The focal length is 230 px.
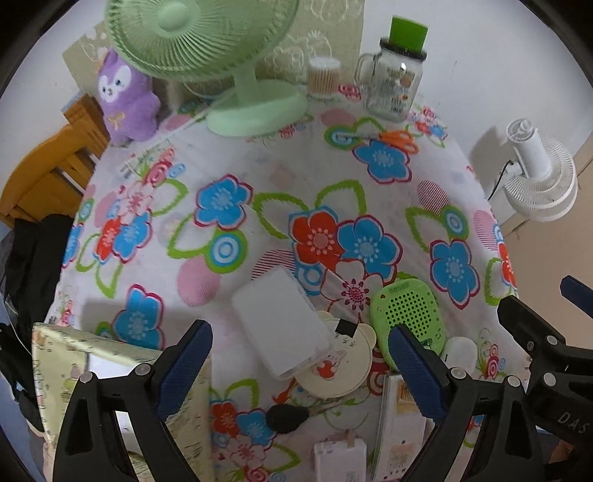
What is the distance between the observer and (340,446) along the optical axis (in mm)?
150

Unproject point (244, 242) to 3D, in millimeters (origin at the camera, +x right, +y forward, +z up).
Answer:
(-57, 235, 17)

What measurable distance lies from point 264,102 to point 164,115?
232mm

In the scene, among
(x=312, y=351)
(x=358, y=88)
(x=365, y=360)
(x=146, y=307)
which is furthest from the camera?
(x=358, y=88)

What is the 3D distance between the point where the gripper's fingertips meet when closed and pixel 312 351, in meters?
0.05

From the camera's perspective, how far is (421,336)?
0.19 meters

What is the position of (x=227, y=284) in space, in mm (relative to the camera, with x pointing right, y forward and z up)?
(-72, 219, -26)

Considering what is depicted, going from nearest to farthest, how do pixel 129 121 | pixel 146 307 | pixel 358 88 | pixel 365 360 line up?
1. pixel 365 360
2. pixel 146 307
3. pixel 129 121
4. pixel 358 88

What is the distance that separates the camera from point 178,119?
0.33 metres

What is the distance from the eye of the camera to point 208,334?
0.11 meters

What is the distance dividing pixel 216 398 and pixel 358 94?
0.51 m

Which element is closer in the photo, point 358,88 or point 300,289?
point 300,289

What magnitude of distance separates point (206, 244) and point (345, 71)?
41.7cm

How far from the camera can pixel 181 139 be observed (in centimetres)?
30.4

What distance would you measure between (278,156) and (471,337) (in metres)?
0.33

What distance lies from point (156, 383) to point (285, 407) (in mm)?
150

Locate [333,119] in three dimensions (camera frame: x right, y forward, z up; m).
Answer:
(0.055, 0.307, 0.218)

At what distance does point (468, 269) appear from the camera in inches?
8.66

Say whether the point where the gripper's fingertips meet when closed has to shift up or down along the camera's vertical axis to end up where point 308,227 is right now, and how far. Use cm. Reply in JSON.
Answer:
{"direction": "up", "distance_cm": 6.8}

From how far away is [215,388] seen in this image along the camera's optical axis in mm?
183

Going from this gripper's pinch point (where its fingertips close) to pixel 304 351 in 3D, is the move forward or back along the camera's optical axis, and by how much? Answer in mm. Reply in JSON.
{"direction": "forward", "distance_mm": 30}

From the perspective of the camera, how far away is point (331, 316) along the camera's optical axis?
0.656ft

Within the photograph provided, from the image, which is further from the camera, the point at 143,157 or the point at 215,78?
the point at 143,157

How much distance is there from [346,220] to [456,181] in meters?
0.20

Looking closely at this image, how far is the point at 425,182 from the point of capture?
0.26 m

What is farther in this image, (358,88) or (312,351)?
(358,88)

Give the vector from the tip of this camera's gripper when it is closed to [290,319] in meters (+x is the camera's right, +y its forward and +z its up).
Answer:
(-0.007, 0.040, -0.012)
